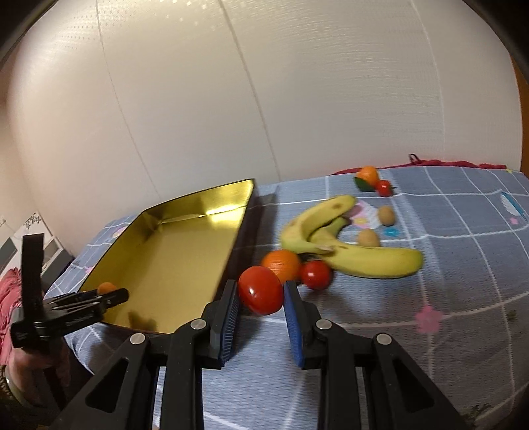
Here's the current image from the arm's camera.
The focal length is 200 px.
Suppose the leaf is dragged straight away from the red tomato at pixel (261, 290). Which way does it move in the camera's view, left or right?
right
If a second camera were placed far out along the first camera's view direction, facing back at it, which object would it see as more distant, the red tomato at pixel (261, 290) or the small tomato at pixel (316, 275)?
the red tomato
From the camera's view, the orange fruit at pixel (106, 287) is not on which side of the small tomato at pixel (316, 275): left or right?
right
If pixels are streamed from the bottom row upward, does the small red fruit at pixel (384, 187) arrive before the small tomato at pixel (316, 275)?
no
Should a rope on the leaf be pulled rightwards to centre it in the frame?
no
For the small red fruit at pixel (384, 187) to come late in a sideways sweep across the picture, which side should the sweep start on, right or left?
left
